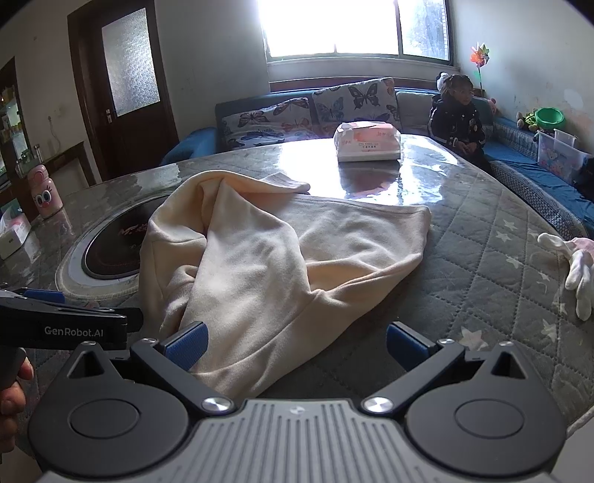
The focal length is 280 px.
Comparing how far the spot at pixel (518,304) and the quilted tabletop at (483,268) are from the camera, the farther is the quilted tabletop at (483,268).
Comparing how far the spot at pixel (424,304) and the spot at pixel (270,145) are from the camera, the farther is the spot at pixel (270,145).
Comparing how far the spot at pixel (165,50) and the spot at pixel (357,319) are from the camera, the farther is the spot at pixel (165,50).
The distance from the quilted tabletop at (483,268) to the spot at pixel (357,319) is 147 mm.
